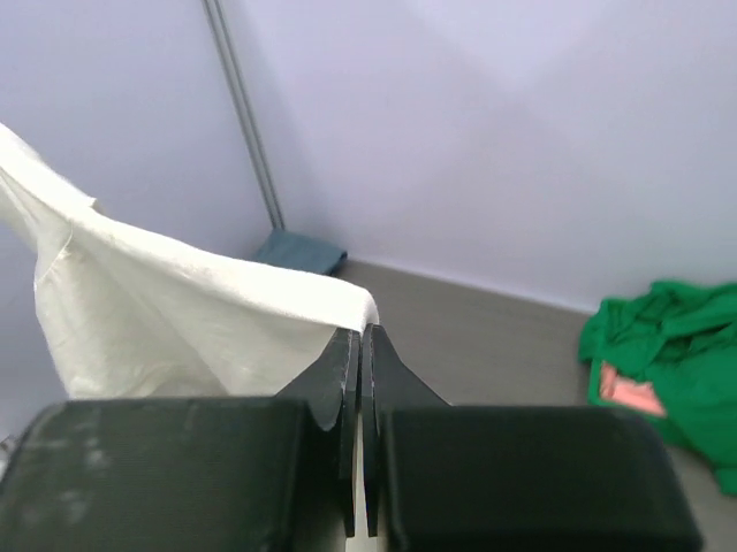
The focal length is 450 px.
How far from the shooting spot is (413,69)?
0.79 meters

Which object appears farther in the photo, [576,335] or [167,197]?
[167,197]

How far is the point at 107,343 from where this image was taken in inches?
7.13

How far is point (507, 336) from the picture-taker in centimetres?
78.6

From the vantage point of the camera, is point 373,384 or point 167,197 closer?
point 373,384

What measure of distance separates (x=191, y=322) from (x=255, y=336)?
26 millimetres

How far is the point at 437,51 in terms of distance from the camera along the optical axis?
74.4 centimetres

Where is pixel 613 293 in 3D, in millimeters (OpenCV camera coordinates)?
(441, 33, 814)

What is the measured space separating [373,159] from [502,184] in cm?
27.8

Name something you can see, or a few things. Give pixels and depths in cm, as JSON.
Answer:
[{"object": "cloth", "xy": [174, 312], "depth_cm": 16.4}]

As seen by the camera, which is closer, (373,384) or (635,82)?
(373,384)

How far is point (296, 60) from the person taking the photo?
0.91 meters

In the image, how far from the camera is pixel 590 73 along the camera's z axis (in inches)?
25.23

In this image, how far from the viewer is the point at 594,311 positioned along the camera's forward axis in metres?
0.80

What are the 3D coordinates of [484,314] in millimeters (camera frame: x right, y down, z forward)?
(212, 73, 839)

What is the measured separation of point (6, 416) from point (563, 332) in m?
0.99

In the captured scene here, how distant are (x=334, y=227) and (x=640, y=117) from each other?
69.8cm

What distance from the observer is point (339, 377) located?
93mm
